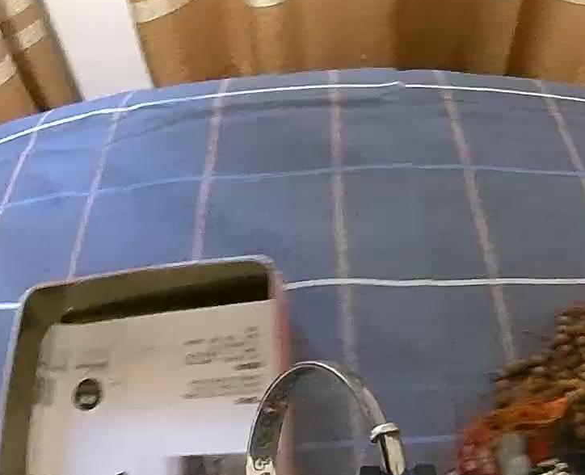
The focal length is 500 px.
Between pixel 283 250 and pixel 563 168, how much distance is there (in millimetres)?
210

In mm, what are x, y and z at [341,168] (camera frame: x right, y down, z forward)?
(32, -47, 337)

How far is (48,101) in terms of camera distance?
0.770m

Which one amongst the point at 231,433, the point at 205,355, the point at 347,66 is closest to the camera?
the point at 231,433

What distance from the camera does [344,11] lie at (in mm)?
654

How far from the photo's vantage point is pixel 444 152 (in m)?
0.338

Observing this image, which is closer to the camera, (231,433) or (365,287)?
(231,433)

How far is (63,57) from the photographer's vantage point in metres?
0.785

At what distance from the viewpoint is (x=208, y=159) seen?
13.98 inches

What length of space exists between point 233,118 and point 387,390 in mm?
238

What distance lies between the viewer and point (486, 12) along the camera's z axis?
2.124 ft

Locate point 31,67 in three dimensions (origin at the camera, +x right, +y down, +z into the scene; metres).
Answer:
(-0.434, -0.299, 0.708)

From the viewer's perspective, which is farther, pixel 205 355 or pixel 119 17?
pixel 119 17

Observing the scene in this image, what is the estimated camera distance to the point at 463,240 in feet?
0.960

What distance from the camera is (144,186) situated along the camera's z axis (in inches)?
13.74

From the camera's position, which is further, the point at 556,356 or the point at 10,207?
the point at 10,207

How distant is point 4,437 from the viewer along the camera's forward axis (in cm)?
20.6

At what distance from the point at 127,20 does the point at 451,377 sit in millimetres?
777

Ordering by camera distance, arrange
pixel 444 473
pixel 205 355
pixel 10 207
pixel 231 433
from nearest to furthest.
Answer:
pixel 444 473, pixel 231 433, pixel 205 355, pixel 10 207

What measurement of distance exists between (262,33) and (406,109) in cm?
36.1

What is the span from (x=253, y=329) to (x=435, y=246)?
0.391 ft

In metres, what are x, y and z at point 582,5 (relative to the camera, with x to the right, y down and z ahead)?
(0.399, -0.378, 0.598)

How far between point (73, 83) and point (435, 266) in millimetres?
796
